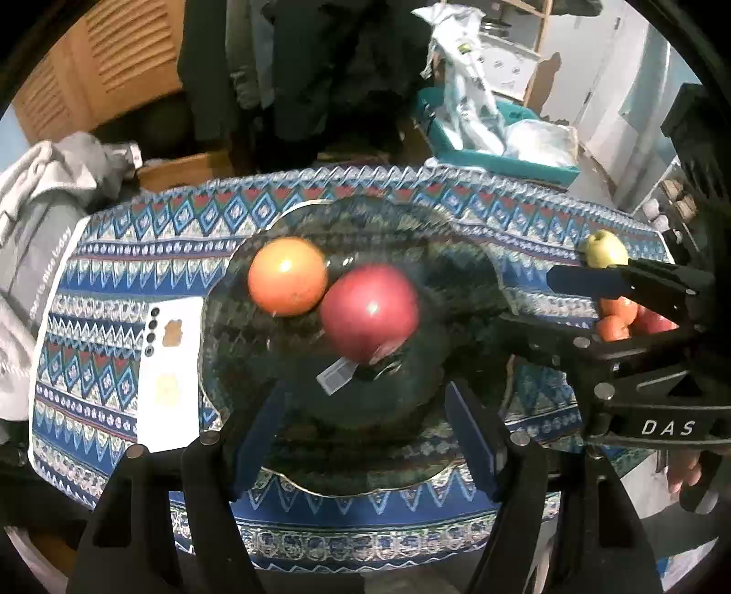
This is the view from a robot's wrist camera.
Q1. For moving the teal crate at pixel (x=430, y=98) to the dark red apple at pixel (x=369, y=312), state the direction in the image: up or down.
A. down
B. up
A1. A

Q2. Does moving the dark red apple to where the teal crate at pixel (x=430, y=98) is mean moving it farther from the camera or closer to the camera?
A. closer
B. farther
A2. B

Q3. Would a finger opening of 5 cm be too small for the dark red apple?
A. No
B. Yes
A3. B

